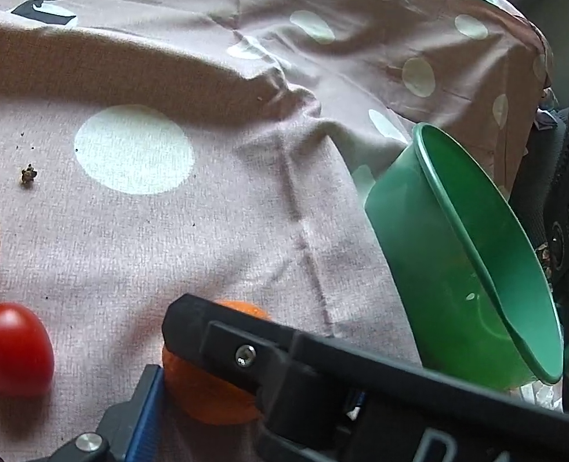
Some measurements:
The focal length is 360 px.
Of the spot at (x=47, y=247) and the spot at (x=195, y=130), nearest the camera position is the spot at (x=47, y=247).
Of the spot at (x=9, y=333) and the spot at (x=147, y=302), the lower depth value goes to the spot at (x=9, y=333).
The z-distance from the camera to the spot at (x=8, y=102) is 14.1 centimetres.
